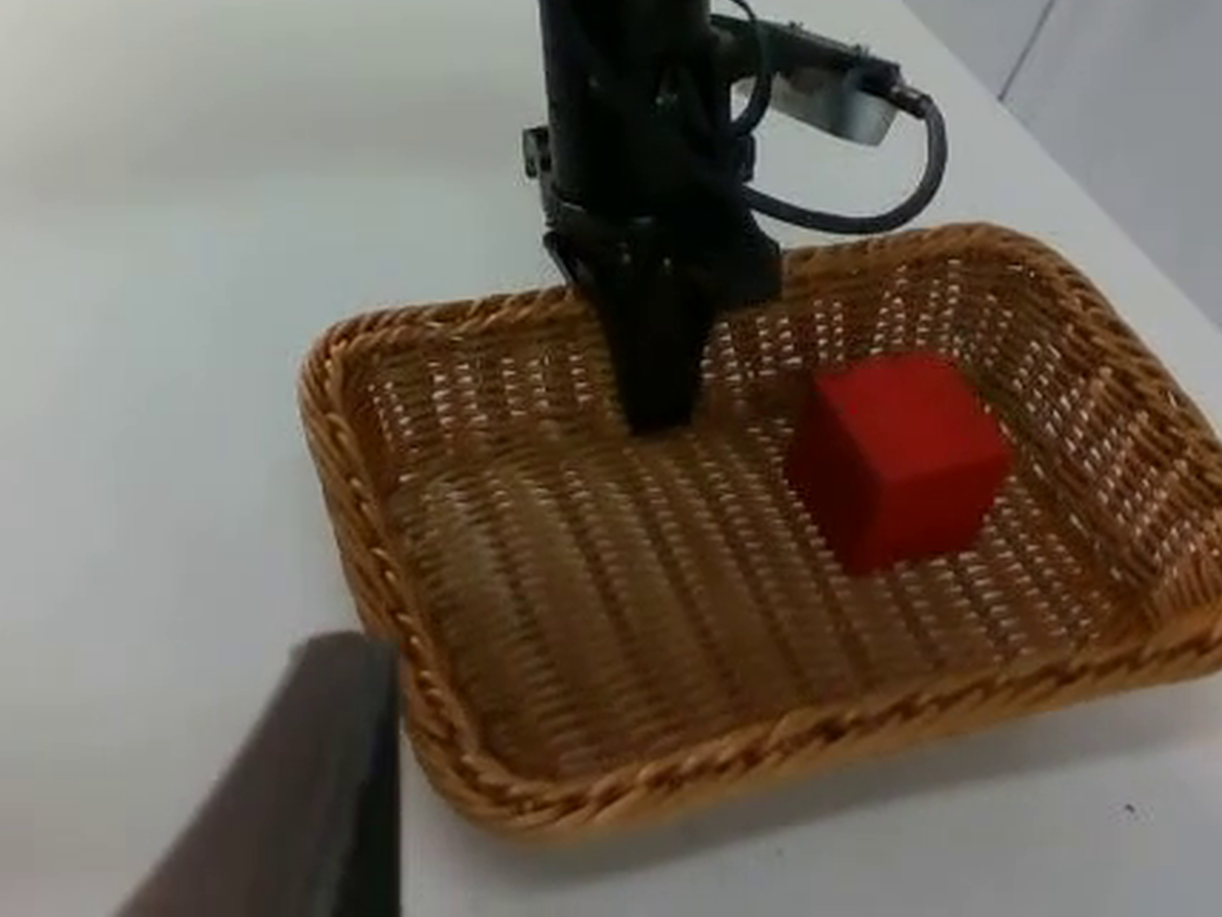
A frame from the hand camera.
gripper opening for the red block - 75mm.
viewer distance to the red block - 600mm.
